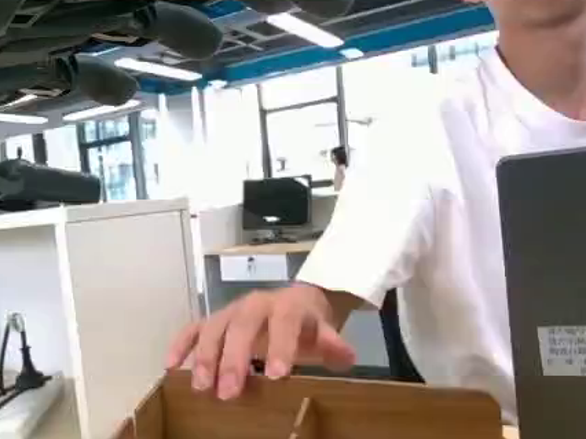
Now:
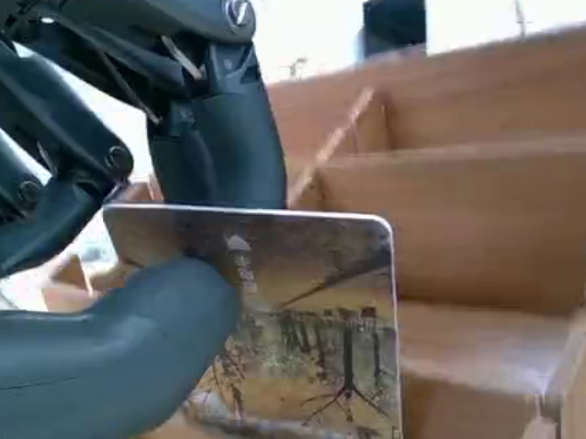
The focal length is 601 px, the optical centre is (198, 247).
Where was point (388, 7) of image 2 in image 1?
[265, 185]
